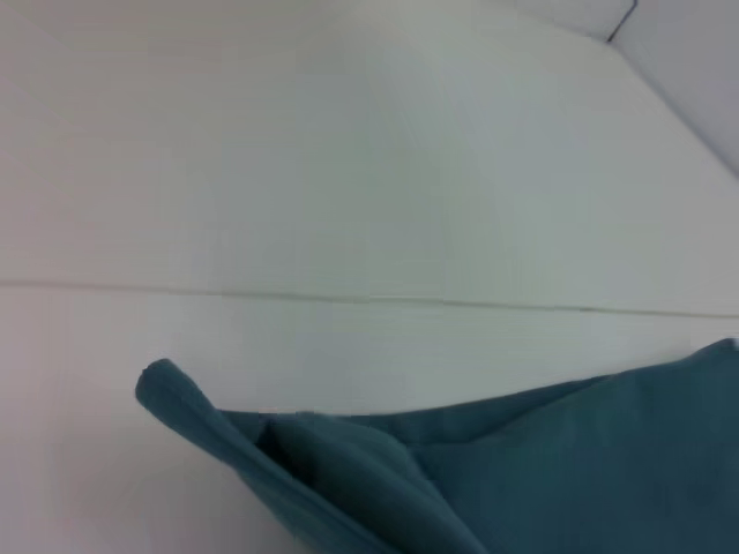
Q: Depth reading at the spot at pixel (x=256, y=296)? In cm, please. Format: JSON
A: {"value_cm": 41.7}
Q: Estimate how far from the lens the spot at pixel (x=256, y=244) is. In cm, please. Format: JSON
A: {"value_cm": 45.0}
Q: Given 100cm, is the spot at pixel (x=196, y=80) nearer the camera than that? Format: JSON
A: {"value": true}
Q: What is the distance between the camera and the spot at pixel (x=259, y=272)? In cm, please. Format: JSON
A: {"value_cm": 43.2}
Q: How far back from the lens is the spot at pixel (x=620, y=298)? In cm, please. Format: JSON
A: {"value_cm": 60.2}
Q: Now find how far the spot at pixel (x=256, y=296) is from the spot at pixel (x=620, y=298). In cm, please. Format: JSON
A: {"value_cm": 33.7}
